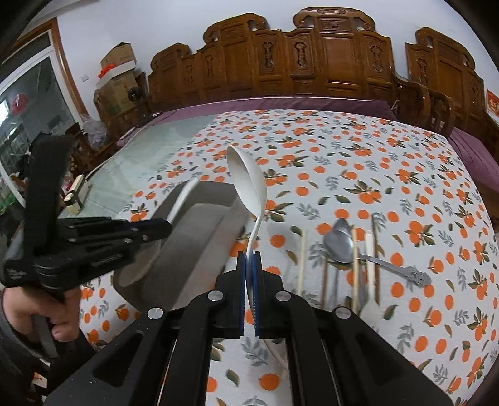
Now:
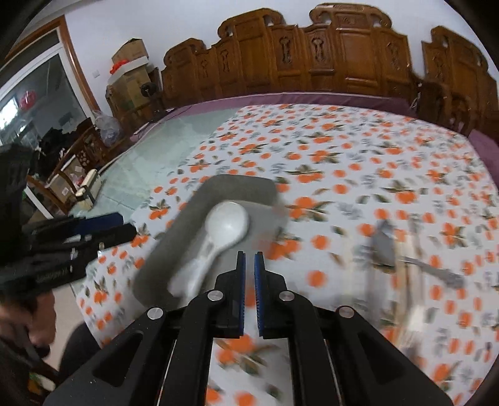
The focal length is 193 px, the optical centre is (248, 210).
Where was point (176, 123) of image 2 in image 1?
[160, 128]
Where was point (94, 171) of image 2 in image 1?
[82, 176]
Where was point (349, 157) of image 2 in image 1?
[315, 160]
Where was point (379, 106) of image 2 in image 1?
[357, 109]
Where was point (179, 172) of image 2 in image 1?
[158, 177]
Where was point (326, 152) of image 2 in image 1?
[293, 156]
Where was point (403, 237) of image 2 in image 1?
[362, 236]
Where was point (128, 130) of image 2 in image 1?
[115, 135]
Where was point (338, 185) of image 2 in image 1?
[301, 187]
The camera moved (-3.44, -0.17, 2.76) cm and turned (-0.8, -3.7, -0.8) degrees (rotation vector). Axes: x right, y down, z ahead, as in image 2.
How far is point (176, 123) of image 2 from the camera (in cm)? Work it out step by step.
Match in image 1: (160, 128)
Lens distortion: too large to triangulate
Depth ≈ 77.4 cm
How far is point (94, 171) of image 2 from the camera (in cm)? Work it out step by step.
Match in image 1: (82, 176)
Lens distortion: too large to triangulate
Depth ≈ 53.7 cm
